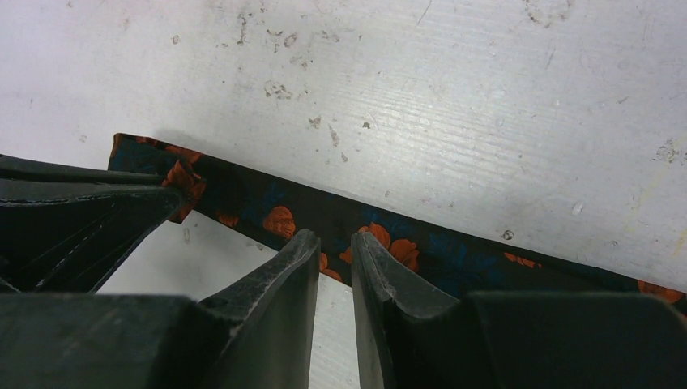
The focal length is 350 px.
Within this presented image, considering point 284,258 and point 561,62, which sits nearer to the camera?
point 284,258

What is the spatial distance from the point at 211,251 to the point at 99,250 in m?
0.08

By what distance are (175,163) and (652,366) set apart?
0.22 metres

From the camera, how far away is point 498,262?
6.45 inches

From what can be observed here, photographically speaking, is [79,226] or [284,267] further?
[79,226]

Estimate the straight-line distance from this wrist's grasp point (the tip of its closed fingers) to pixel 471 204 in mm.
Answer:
77

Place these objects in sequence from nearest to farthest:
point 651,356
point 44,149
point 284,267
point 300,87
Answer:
1. point 651,356
2. point 284,267
3. point 300,87
4. point 44,149

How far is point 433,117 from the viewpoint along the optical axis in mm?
187

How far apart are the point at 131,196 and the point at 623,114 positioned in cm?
23.2

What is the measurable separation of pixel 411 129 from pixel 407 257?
0.07 metres

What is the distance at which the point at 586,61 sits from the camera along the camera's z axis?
0.525 ft

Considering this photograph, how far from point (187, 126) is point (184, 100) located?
0.02m

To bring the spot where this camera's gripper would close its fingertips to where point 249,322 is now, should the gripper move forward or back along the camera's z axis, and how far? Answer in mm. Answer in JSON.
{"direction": "back", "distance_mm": 101}

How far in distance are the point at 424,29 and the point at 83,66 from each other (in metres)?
0.29

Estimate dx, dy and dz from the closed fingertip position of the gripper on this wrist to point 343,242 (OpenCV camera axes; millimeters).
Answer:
(5, 9, 48)

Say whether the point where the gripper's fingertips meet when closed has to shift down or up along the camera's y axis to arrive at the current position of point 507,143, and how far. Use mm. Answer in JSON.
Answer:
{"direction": "up", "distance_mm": 43}

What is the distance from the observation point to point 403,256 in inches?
7.09

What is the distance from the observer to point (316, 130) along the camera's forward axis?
8.42 inches

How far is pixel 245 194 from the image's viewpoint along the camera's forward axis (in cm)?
22.2

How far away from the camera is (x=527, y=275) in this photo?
0.16 meters

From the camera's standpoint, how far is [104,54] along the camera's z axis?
11.44 inches

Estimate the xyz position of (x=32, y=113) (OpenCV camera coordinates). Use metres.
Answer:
(-0.293, -0.076, 0.330)

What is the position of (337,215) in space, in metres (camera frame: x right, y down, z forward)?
(-0.002, 0.012, 0.200)

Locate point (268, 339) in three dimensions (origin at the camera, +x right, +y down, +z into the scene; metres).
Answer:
(-0.012, 0.025, 0.059)

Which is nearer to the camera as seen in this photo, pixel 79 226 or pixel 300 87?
pixel 79 226

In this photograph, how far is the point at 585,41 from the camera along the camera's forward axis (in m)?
0.16

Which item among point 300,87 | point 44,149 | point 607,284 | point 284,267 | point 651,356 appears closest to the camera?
point 651,356
